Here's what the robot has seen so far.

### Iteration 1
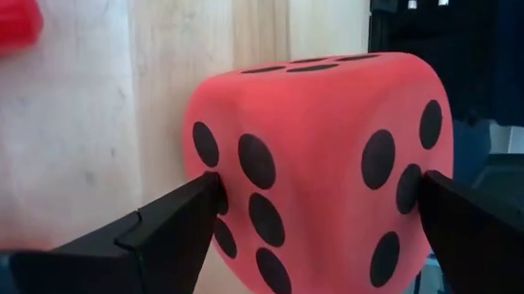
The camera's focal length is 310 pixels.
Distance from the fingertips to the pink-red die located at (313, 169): four centimetres.

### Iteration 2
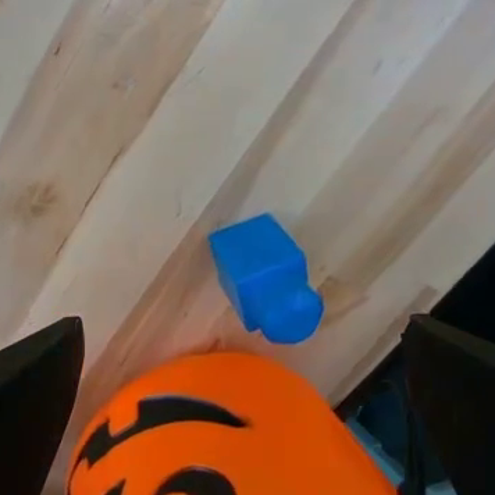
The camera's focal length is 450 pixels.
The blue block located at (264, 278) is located seven centimetres from the end effector's fingertips.

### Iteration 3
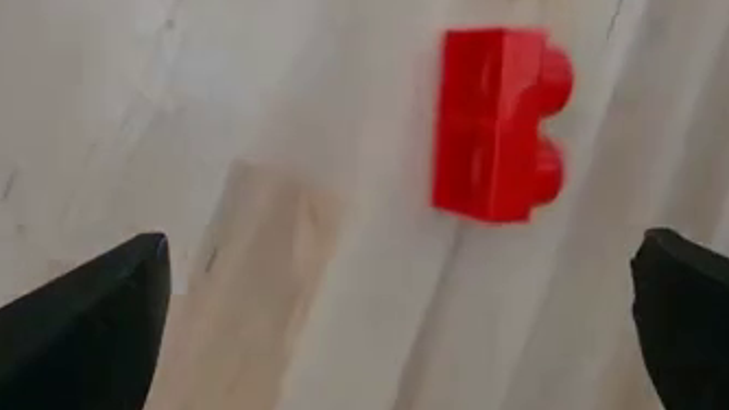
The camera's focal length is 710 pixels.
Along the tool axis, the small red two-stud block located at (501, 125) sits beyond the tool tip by eleven centimetres.
